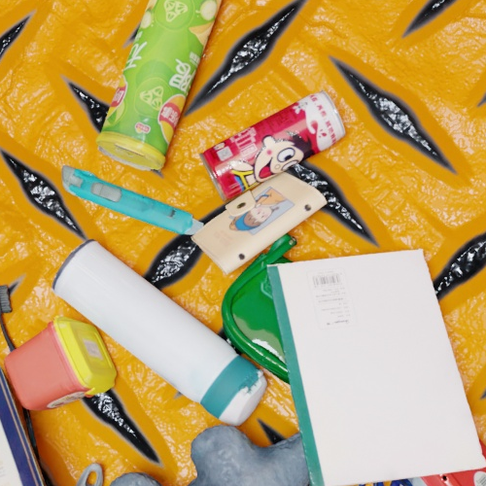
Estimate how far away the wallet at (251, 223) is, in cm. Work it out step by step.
Edges: (208, 256), (308, 183)
Actual span across the line of sight ≈ 11.8 cm
Apparent span = √((308 - 208)² + (256 - 183)²) = 124 px
Focal length ≈ 890 px
Depth = focal length × actual span / apparent span = 890 × 11.8 / 124 = 84.7 cm
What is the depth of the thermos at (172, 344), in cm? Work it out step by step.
Edges: (66, 258), (256, 408)
Actual span across the line of sight ≈ 23.2 cm
Apparent span = √((256 - 66)² + (408 - 258)²) = 242 px
Depth = focal length × actual span / apparent span = 890 × 23.2 / 242 = 85.3 cm
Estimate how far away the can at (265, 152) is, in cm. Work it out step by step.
Edges: (211, 179), (338, 111)
Actual span across the line of sight ≈ 13.8 cm
Apparent span = √((338 - 211)² + (179 - 111)²) = 144 px
Depth = focal length × actual span / apparent span = 890 × 13.8 / 144 = 85.3 cm
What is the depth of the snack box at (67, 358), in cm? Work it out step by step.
Edges: (10, 383), (104, 345)
Actual span across the line of sight ≈ 9.8 cm
Apparent span = √((104 - 10)² + (383 - 345)²) = 101 px
Depth = focal length × actual span / apparent span = 890 × 9.8 / 101 = 86.4 cm
